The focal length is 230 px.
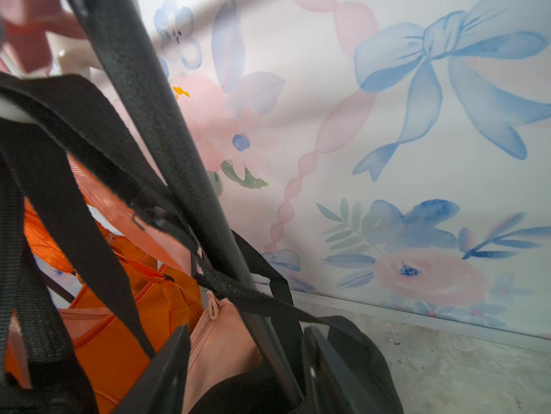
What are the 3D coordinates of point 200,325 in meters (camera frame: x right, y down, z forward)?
(-0.115, 0.165, 0.337)

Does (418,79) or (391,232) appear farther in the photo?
(391,232)

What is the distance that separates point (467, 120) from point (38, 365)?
38.8cm

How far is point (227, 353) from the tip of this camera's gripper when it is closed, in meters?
0.279

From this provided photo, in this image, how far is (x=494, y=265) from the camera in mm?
345

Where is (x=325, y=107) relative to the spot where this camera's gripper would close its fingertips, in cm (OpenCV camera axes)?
(6.9, -16.3, 19.5)

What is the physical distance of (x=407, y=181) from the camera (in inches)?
12.33

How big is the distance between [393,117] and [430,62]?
0.053m

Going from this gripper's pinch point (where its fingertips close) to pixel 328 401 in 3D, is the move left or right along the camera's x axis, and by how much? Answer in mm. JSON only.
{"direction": "right", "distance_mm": 24}

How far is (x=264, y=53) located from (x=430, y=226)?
0.303 m

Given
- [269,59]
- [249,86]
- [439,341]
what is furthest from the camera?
[439,341]

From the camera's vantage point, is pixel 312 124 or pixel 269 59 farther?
pixel 312 124

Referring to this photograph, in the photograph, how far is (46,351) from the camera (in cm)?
11.3

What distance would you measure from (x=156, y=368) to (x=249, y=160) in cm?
32.8

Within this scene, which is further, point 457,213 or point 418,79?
point 457,213

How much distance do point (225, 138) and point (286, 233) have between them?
0.643ft

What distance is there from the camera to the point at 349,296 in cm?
48.8

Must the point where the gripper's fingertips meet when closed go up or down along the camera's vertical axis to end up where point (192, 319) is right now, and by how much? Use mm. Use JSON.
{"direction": "down", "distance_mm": 110}

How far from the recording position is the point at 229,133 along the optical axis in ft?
1.161

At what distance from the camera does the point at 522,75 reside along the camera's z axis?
226mm

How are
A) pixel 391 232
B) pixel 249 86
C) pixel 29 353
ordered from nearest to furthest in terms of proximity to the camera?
pixel 29 353 < pixel 249 86 < pixel 391 232

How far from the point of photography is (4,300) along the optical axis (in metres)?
0.090

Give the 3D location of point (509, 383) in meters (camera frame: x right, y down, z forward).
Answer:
(0.310, 0.220, 0.349)

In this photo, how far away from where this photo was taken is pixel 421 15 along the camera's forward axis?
0.219m

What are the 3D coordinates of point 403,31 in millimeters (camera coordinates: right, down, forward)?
(117, -151, 229)

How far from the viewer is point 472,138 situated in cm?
26.5

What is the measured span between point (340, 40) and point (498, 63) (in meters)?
0.136
